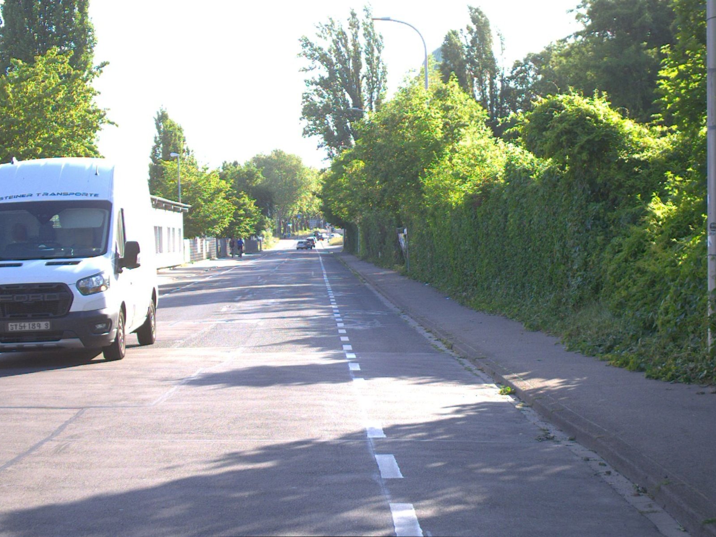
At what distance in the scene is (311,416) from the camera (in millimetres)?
13642

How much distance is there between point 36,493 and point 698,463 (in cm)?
423

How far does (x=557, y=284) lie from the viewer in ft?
84.7

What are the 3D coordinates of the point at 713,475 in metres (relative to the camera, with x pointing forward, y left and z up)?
(9.51, -2.19, -1.27)

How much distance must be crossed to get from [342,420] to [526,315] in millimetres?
14997

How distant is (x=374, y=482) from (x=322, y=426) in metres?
3.00

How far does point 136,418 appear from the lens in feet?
45.1

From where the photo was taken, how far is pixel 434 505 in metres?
9.03

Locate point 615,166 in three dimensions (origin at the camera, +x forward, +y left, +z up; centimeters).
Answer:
(2284, -383, 151)

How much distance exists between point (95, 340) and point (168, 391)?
11.0 feet

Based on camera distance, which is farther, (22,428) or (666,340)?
(666,340)

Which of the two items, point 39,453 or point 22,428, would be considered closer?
point 39,453

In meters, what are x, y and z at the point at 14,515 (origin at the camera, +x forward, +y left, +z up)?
(8.88, 1.99, -1.42)

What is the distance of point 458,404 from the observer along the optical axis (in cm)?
1471

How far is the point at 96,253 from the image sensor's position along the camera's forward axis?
70.6 feet

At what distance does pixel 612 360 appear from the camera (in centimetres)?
1810

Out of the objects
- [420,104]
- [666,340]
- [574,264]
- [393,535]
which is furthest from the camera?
[420,104]

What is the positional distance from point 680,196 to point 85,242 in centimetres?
852

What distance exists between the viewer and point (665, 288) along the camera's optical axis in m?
19.4

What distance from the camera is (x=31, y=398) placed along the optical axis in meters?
15.4

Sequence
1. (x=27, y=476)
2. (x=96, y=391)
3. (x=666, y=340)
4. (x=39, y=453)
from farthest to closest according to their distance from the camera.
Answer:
1. (x=666, y=340)
2. (x=96, y=391)
3. (x=39, y=453)
4. (x=27, y=476)

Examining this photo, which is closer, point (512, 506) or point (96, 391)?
point (512, 506)

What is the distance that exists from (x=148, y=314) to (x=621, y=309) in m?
6.34
